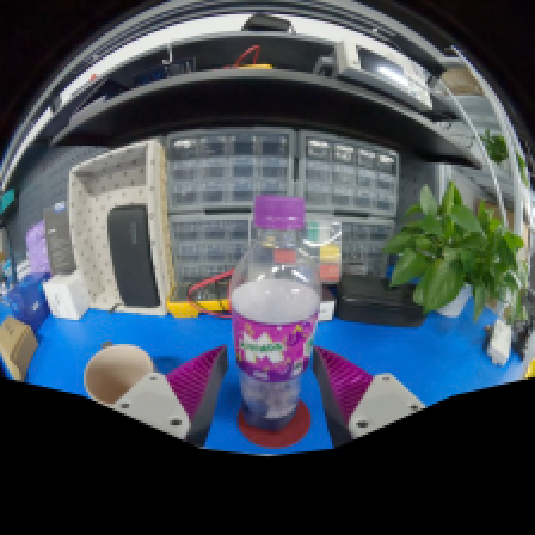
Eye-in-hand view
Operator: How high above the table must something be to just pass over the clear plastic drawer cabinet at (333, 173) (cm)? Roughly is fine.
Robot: 37cm.
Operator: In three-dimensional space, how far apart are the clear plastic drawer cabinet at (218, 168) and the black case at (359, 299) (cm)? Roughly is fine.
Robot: 38cm.
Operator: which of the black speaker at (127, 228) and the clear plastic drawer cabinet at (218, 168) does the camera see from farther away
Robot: The clear plastic drawer cabinet.
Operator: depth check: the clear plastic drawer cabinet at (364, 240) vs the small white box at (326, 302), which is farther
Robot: The clear plastic drawer cabinet.
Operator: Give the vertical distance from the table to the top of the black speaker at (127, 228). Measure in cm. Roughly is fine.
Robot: 22cm.
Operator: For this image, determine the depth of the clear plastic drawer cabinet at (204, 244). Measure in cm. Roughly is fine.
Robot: 45cm.
